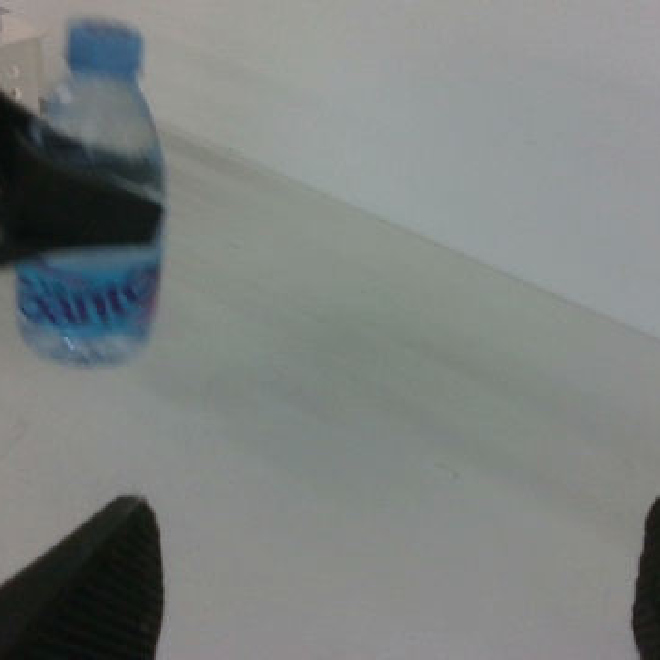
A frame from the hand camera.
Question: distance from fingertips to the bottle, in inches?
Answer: Approx. 11.1 inches.

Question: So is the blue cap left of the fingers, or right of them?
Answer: Left.

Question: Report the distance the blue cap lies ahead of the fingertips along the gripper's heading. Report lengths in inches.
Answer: Approx. 9.9 inches.

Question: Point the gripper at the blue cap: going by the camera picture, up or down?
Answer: Up.

